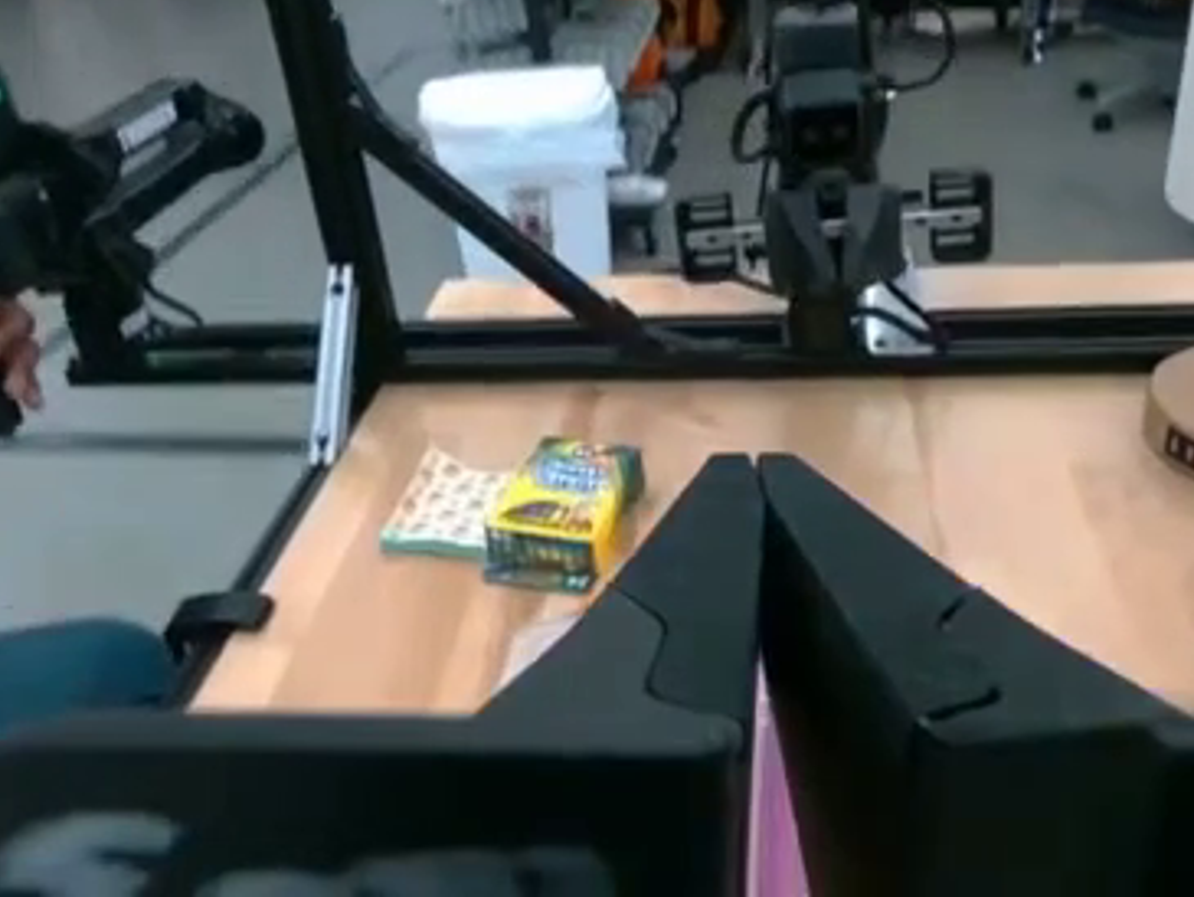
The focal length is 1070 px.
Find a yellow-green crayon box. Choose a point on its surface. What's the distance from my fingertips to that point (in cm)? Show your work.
Where the fingertips would meet: at (749, 494), depth: about 10.9 cm
Yellow-green crayon box: at (564, 499), depth: about 66.4 cm
Ahead = object depth - fingertip depth = 66.4 - 10.9 = 55.5 cm
Right of the fingertips: about -6.2 cm
Down from the fingertips: about 9.7 cm
Straight-line distance = sqrt(ahead^2 + right^2 + down^2) = sqrt(55.5^2 + (-6.2)^2 + 9.7^2) = 56.7 cm
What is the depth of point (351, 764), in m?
0.04
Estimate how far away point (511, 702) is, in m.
0.06
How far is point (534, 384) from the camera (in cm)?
84.4
